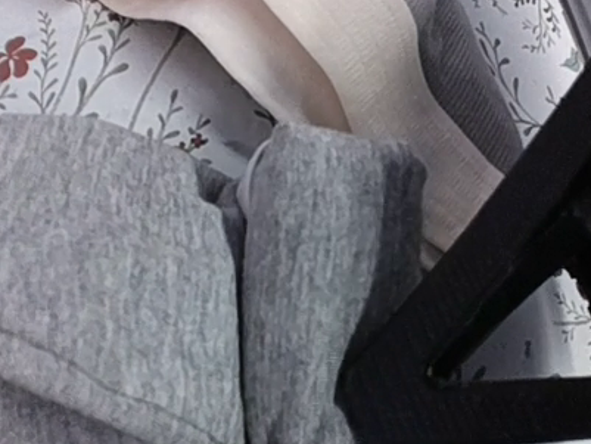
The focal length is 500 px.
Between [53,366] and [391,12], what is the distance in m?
0.112

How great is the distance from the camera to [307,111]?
12.2cm

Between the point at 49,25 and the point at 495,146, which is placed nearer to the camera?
the point at 49,25

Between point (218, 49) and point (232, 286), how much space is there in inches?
2.37

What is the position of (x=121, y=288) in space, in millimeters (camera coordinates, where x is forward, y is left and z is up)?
(75, 27, -10)

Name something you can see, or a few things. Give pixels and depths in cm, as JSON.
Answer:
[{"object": "taupe underwear", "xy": [323, 24], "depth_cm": 11.4}, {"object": "grey underwear", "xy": [87, 304], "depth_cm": 7.1}]

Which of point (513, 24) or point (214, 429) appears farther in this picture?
point (513, 24)

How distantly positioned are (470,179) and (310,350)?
0.283 ft

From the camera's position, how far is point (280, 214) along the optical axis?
0.296 ft

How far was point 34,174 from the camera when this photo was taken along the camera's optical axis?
0.076 m

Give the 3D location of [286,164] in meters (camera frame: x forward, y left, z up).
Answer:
(0.093, 0.002, 0.011)

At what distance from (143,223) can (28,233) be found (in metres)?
0.019

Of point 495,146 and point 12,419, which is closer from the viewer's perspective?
point 12,419

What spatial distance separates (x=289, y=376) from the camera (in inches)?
3.24

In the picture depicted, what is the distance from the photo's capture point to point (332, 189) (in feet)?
0.302

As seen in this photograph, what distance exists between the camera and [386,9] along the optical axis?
0.402 feet

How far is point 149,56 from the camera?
0.436 ft

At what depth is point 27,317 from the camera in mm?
66
